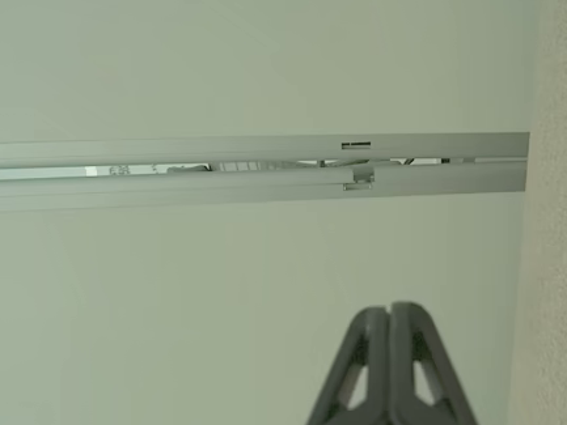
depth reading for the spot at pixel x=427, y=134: 77.4 cm.
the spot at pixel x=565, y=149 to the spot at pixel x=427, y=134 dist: 42.2 cm.
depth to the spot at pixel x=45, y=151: 81.0 cm.
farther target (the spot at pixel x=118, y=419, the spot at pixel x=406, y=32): The spot at pixel x=118, y=419.
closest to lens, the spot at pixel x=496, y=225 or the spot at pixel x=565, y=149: The spot at pixel x=565, y=149.
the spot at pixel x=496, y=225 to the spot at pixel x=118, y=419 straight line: 57.0 cm.
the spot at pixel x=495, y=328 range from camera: 83.3 cm.
